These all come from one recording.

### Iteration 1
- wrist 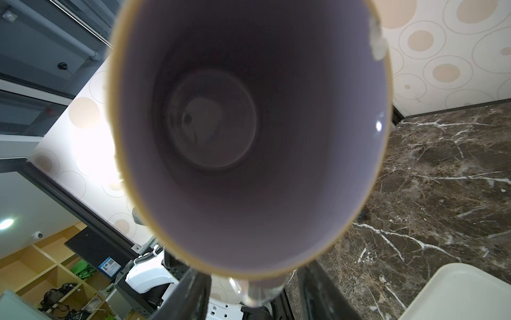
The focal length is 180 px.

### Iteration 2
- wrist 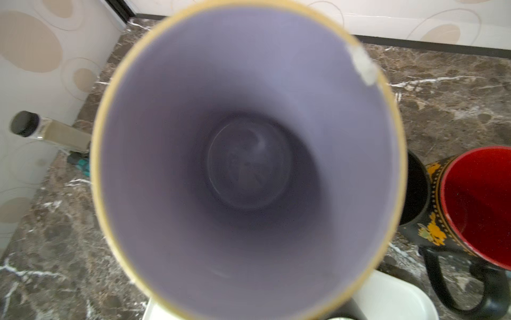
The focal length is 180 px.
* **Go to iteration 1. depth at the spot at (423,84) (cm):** 55
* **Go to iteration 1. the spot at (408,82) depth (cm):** 59
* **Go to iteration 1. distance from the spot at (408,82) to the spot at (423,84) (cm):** 4
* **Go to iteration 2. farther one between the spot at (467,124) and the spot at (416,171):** spot at (467,124)
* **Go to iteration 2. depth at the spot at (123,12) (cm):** 51
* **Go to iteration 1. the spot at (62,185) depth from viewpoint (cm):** 63
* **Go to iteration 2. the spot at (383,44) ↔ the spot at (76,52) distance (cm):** 71
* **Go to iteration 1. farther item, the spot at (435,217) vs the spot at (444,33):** spot at (444,33)
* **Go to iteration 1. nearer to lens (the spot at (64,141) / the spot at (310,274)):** spot at (310,274)
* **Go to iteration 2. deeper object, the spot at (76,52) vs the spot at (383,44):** spot at (76,52)
